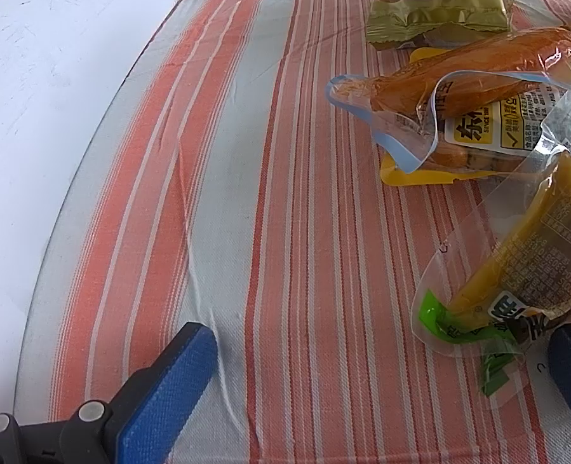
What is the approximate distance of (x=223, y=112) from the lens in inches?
7.35

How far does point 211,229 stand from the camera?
0.15m

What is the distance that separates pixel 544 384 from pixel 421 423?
0.04 metres

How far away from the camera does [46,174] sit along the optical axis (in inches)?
6.25

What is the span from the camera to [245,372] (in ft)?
0.38

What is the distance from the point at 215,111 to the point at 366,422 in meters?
0.15

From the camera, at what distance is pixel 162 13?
0.899 feet

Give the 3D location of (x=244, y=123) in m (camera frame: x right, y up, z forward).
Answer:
(-0.020, 0.050, 0.179)

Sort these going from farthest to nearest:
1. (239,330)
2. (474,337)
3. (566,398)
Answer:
(239,330) > (474,337) > (566,398)

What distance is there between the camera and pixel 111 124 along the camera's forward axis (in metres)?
0.20

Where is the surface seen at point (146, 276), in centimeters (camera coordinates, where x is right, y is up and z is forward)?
(-5.3, -1.7, 14.2)

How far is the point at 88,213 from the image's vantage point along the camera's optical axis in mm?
167

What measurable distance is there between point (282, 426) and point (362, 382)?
27mm

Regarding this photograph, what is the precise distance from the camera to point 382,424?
0.319 ft

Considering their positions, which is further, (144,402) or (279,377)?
(279,377)

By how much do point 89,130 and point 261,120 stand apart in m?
0.10

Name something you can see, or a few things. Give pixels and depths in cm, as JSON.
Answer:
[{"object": "orange sausage-like pack", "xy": [477, 70], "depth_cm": 10.6}, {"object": "orange-and-white striped cloth", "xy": [280, 171], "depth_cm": 15.6}, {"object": "yellow-brown snack", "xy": [534, 260], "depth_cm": 8.5}]
